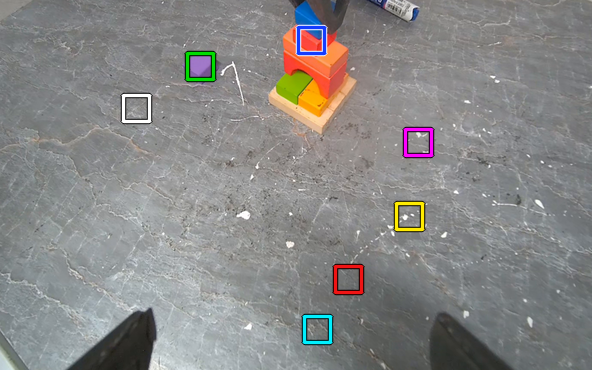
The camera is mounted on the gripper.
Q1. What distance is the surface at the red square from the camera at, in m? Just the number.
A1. 0.263

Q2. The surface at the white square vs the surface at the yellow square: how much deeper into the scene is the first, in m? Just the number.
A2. 0.052

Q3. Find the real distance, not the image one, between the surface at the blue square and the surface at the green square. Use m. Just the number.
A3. 0.157

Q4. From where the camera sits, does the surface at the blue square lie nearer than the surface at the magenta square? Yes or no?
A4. Yes

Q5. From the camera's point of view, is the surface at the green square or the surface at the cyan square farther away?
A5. surface at the green square

